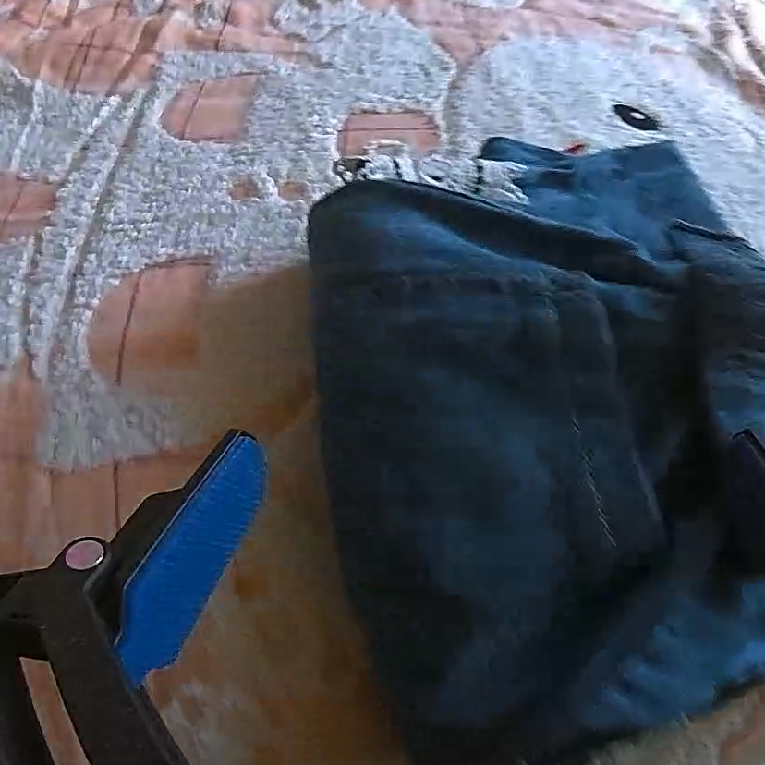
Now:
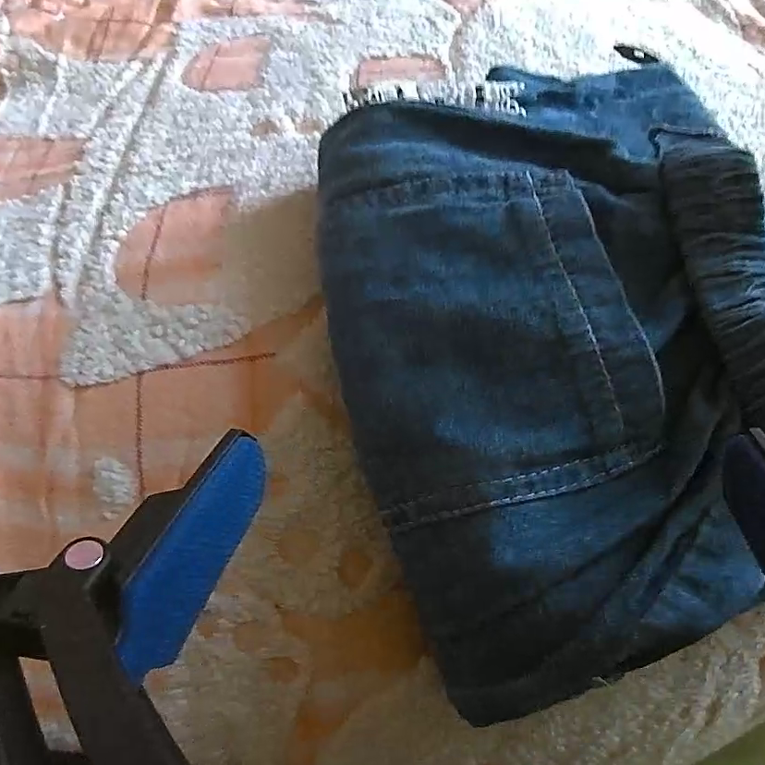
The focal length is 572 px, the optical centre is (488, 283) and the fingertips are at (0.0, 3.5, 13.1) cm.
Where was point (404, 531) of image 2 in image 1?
[383, 634]
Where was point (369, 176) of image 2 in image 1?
[366, 267]
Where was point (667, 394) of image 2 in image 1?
[664, 524]
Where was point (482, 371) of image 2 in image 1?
[477, 497]
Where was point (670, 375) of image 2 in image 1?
[666, 502]
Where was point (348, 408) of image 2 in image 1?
[333, 514]
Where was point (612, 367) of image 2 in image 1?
[608, 498]
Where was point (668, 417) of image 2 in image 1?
[662, 541]
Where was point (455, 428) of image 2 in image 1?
[444, 545]
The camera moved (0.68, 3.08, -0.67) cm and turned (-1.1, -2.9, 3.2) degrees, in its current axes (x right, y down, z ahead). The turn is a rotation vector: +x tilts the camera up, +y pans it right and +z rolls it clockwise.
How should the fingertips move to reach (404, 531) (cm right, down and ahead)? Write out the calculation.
Same point in image 1: (383, 634)
Lens distortion: too large to triangulate
Estimated depth ≈ 12.7 cm
Right of the camera ≈ -2.0 cm
Down from the camera ≈ 6.0 cm
Offset = (right, down, depth) − fingertips = (-2.0, 6.0, 12.7) − (0.0, 3.5, 13.1) = (-2.0, 2.5, -0.4) cm
If I closed now, would that point be between the fingertips? no
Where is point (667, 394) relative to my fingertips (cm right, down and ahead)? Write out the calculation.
Same point in image 1: (664, 524)
Lens distortion: too large to triangulate
Estimated depth ≈ 14.1 cm
Right of the camera ≈ 4.6 cm
Down from the camera ≈ 2.9 cm
Offset = (right, down, depth) − fingertips = (4.6, 2.9, 14.1) − (0.0, 3.5, 13.1) = (4.6, -0.6, 1.0) cm
If I closed now, would that point be between the fingertips? maybe
